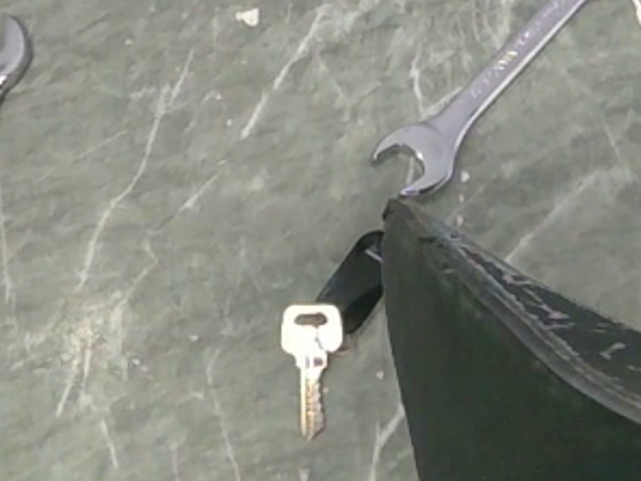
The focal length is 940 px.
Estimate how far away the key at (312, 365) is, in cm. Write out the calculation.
True size ≈ 5.2 cm
Opposite edges: (312, 306), (312, 436)
Size in pixels = 436 − 306 = 130 px
Distance from the camera = focal length × true size / size in pixels = 940 × 5.2 / 130 = 37.6 cm
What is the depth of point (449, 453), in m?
0.11
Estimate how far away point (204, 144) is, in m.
0.45
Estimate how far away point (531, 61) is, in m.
0.43
